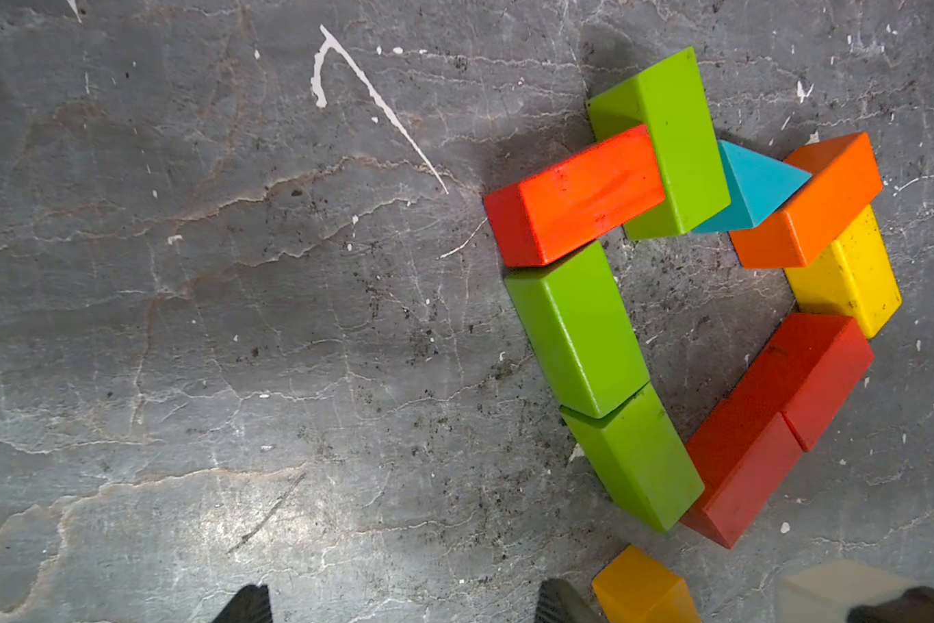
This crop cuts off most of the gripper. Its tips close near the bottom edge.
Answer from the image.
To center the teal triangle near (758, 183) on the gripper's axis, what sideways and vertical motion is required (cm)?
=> 14.9 to the right, 6.2 up
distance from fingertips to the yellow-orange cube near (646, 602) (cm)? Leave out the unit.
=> 16.5
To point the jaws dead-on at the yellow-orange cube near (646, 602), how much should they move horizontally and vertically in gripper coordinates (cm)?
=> 11.0 to the right, 9.8 down
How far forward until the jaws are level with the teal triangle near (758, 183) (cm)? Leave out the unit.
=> 14.0
